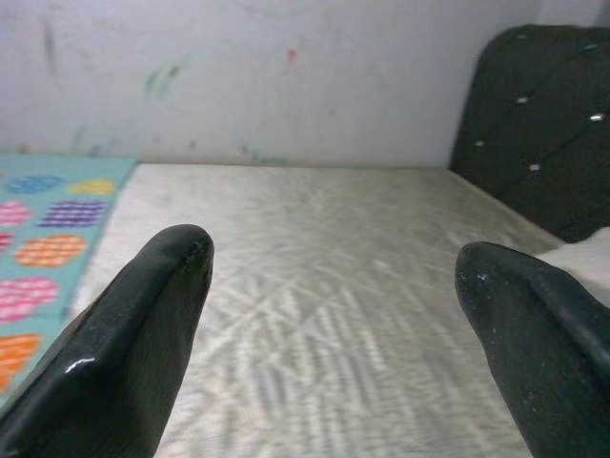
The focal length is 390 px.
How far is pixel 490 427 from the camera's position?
21.52 inches

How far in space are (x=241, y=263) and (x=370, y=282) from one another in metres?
0.278

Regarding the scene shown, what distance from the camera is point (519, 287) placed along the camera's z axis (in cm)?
7.7

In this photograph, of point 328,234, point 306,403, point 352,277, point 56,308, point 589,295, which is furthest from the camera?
point 328,234

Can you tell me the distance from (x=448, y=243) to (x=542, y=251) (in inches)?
10.45

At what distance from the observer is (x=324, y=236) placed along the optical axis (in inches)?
38.63

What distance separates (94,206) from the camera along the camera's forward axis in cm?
97.6

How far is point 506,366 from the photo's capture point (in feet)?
0.271

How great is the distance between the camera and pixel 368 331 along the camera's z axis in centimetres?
69.3

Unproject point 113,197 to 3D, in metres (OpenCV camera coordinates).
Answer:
(-0.522, -0.083, 1.034)

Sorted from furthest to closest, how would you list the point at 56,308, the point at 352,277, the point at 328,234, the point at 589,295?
the point at 328,234
the point at 352,277
the point at 56,308
the point at 589,295

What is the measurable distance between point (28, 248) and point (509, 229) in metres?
1.227

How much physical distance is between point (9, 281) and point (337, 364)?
612 mm

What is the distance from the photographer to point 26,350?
0.577 m

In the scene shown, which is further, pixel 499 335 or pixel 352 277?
pixel 352 277

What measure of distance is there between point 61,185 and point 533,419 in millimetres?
1221

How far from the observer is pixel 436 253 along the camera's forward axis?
0.974 meters

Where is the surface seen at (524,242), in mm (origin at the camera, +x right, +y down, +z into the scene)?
(603, 41, 1084)

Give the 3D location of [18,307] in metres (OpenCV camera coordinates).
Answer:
(-0.490, 0.134, 0.652)

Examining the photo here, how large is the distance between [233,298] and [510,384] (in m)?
0.684

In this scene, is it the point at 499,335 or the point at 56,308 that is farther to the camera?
the point at 56,308

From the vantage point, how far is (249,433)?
500 mm

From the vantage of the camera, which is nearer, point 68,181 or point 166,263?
point 166,263
